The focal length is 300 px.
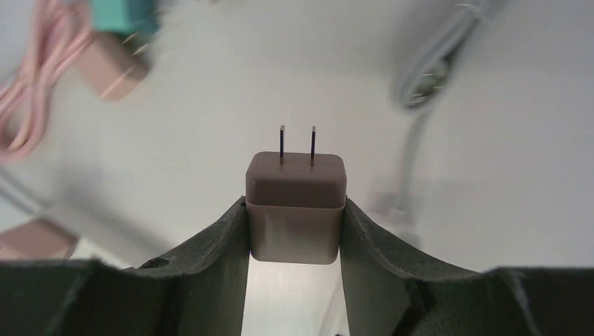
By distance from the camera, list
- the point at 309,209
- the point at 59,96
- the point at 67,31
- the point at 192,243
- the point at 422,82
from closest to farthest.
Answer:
the point at 192,243 < the point at 309,209 < the point at 422,82 < the point at 67,31 < the point at 59,96

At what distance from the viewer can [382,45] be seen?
0.255 meters

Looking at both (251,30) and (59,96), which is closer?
(251,30)

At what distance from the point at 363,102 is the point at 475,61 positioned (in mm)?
98

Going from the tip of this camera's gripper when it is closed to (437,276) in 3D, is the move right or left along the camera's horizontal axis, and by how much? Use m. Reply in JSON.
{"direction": "right", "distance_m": 0.029}

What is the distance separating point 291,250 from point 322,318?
0.205 metres

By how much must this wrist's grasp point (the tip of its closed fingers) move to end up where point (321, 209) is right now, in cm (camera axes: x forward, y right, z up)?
(-2.8, 1.1, 0.0)

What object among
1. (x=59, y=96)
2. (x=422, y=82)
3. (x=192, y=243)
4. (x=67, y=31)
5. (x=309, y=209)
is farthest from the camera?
(x=59, y=96)

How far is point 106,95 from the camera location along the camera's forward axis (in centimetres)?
26.0

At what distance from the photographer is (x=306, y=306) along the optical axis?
0.981 ft

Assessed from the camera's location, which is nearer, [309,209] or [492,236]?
[309,209]

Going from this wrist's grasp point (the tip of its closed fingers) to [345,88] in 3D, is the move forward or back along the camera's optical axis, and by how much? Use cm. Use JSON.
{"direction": "forward", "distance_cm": 11.3}

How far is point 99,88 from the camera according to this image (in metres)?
0.257

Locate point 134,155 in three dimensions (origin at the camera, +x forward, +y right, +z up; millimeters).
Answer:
(288, -159, 13)

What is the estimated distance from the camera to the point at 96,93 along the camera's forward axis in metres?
0.259

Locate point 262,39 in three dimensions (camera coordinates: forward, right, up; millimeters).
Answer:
(262, -32, 112)

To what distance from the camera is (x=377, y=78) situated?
10.20 inches

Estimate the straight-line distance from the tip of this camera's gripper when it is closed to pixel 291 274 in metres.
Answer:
0.170

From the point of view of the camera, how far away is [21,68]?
0.860 feet

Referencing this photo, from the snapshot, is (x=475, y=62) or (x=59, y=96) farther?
(x=59, y=96)

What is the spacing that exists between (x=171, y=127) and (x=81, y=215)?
0.437ft

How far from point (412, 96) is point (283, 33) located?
0.400ft

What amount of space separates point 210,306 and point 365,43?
24.2cm

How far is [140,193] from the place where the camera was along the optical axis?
0.294 metres

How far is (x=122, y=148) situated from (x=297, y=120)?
0.558 ft

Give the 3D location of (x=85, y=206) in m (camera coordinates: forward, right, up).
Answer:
(0.301, -0.216, -0.038)

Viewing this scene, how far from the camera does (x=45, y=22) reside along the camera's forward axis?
0.248 meters
